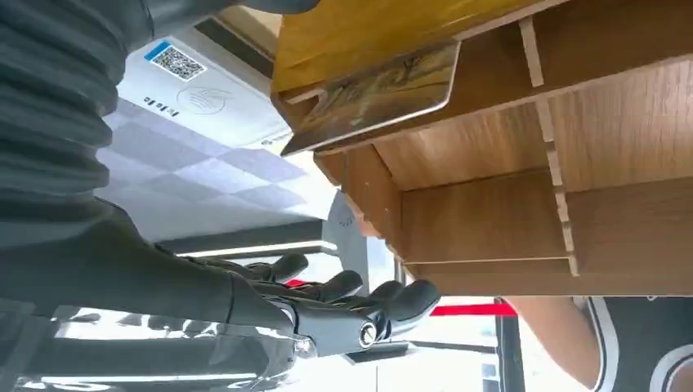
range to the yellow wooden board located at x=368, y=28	135 mm.
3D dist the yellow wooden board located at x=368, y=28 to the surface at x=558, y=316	752 mm.
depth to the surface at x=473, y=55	144 mm.
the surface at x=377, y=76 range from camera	127 mm.
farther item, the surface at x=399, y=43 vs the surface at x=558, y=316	The surface at x=558, y=316.
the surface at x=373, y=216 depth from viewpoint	211 mm.
